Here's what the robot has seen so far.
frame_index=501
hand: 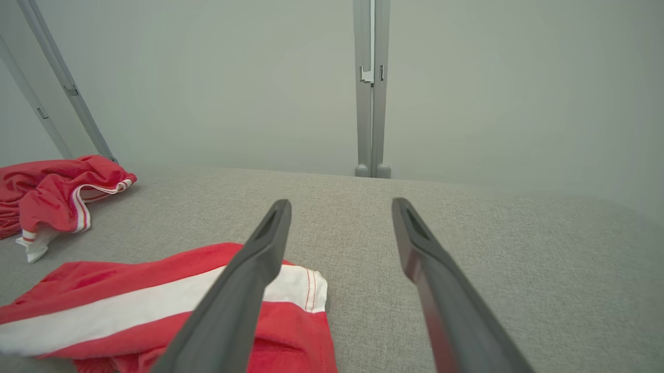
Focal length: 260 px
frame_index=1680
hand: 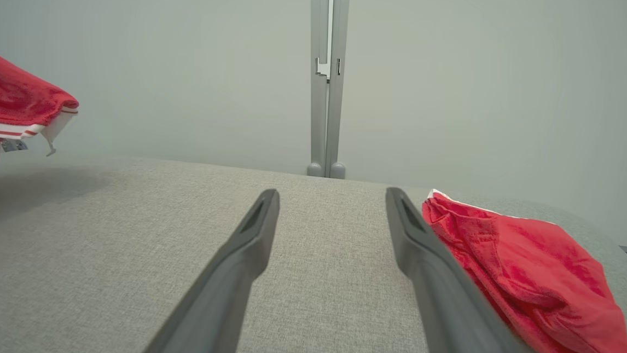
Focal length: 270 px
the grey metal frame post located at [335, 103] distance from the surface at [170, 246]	456 mm
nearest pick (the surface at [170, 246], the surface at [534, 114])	the surface at [170, 246]
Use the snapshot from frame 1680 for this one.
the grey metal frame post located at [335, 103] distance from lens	600 mm
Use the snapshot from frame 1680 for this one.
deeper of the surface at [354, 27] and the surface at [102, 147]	the surface at [102, 147]
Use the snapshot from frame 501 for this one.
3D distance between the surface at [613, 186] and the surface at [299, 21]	822 mm
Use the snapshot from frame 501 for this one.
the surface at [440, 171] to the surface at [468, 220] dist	385 mm
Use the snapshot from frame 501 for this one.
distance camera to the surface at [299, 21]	535 mm
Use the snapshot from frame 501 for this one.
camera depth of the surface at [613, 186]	574 mm
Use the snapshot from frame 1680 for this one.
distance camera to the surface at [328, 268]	238 mm
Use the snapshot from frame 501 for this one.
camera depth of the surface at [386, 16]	508 mm
